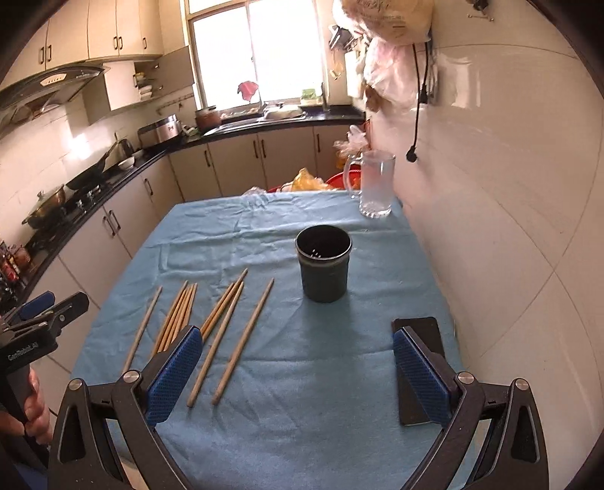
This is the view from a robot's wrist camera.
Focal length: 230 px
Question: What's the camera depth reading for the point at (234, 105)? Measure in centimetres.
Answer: 168.1

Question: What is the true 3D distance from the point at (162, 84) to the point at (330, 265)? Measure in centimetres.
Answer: 231.2

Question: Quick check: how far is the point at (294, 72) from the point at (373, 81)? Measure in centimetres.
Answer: 140.5

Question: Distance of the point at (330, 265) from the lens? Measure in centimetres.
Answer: 30.5

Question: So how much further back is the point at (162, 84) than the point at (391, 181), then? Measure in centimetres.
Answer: 89.3

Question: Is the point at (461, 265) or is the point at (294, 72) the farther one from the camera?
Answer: point at (294, 72)

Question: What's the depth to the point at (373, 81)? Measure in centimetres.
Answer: 51.9

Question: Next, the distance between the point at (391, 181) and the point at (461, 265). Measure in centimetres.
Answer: 25.5

